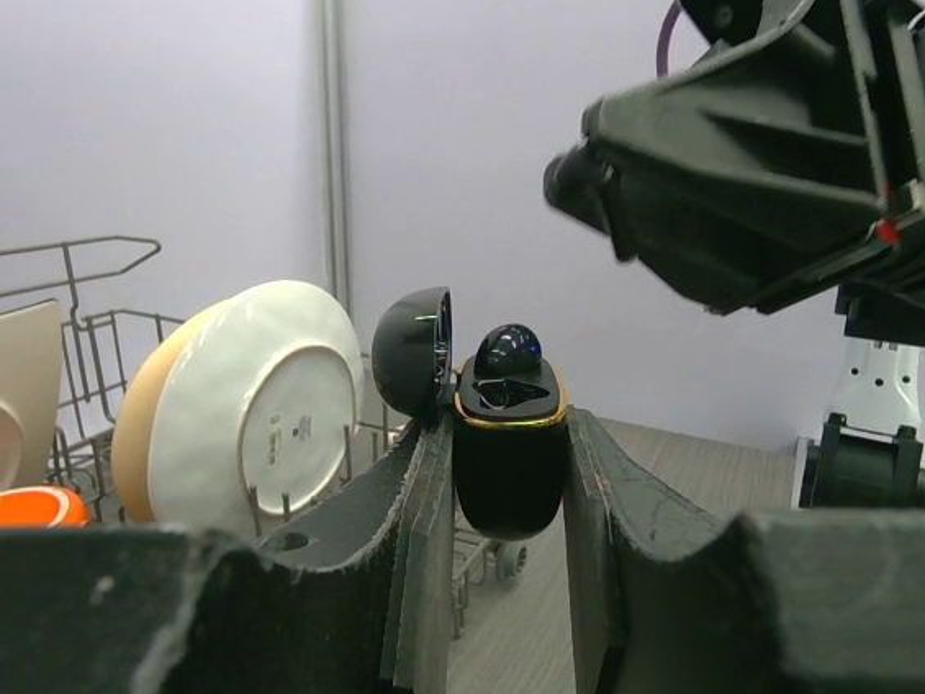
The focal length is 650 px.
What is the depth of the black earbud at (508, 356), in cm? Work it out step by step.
Actual span ~ 1.1 cm
Edges: (508, 324), (508, 375)
Span in the image = 375 - 324 = 51 px
Depth = focal length * actual span / span in the image = 650 * 1.1 / 51 = 14.0 cm
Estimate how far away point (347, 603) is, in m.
0.05
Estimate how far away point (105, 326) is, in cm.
70.1
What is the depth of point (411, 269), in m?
0.99
